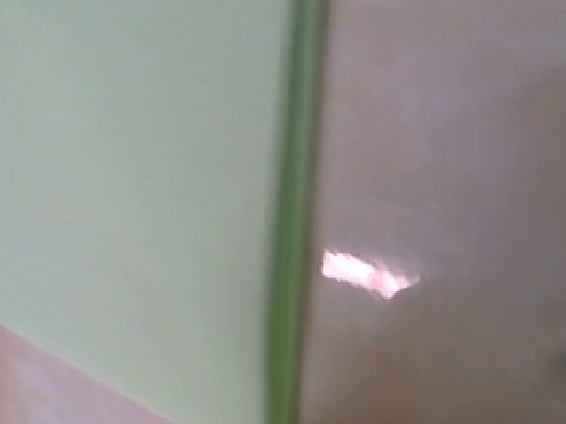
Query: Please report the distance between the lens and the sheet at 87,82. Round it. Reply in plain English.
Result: In camera coordinates, the sheet at 87,82 has a depth of 4 inches.
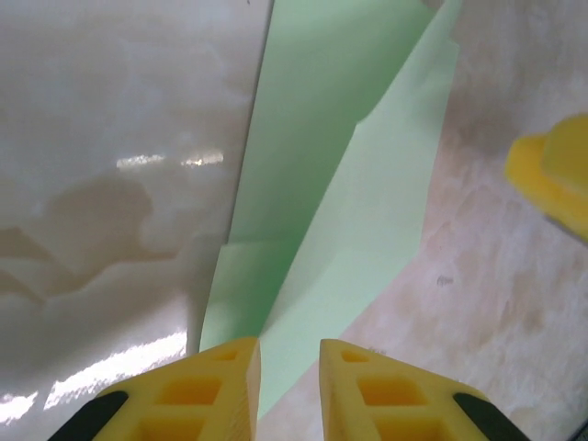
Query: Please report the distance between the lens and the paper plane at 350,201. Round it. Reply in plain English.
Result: In camera coordinates, the paper plane at 350,201 has a depth of 6 inches.
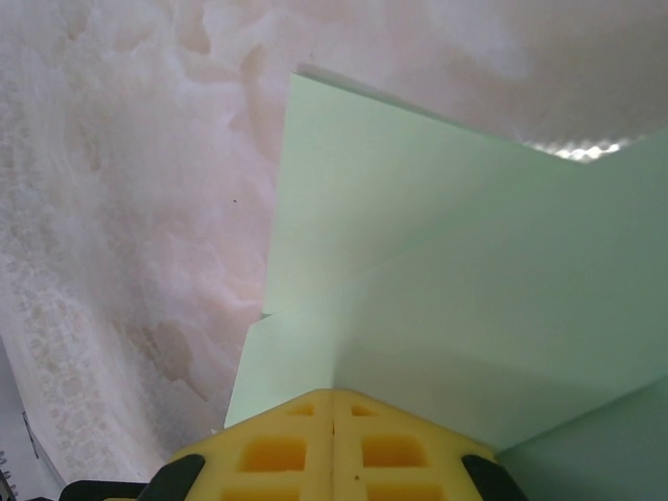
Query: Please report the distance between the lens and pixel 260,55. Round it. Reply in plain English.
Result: In camera coordinates, pixel 260,55 has a depth of 3 inches.
